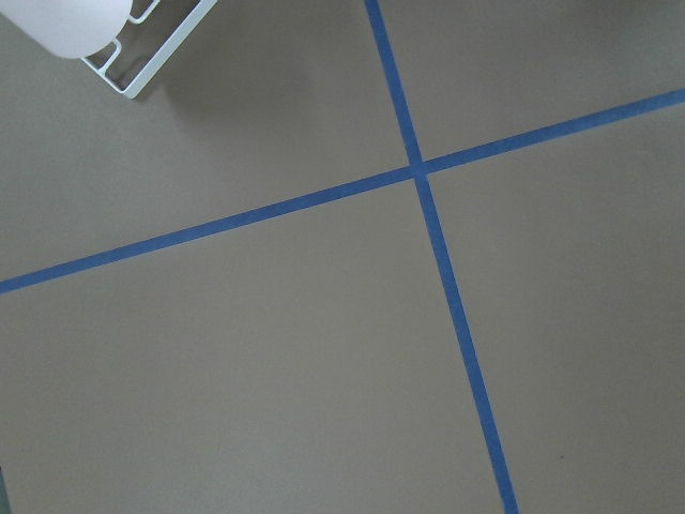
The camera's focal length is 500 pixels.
> Would the spot at (597, 282) be more than 0.65 m from the camera in this shot?
No.
> What distance is the spot at (630, 94) from the camera at (metres)?
0.356 m.
> What is the distance between the camera and the spot at (317, 369) (metres)?
0.384 m.
> Distance of the spot at (581, 88) from the lens (metres)?
0.360 m.
> Camera distance of the spot at (350, 153) (metres)?
0.382 m.
> From this vantage point, how far off is the spot at (32, 456) (metres)?
0.414 m.
> How far into the scene is the spot at (488, 372), counting from the camera (metres)?
0.367 m.
> Find the real distance, not the image one, between the spot at (581, 88) and the spot at (597, 282). Measure in metres.
0.141 m.
